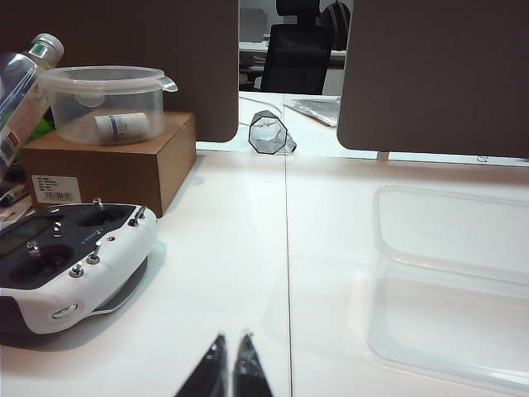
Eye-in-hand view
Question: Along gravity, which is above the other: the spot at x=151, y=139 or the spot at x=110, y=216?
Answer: spot at x=151, y=139

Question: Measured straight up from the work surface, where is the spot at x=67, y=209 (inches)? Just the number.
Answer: 2.0

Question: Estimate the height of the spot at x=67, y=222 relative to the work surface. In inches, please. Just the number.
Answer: 2.2

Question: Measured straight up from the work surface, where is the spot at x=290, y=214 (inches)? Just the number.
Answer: 0.0

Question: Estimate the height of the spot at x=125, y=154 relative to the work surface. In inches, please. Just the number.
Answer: 3.5

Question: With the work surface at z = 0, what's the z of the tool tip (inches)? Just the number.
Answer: 6.8

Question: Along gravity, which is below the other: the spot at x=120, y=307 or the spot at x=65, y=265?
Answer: spot at x=120, y=307

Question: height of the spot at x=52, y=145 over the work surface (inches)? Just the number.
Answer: 3.5

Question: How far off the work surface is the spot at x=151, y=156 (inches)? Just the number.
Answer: 3.4

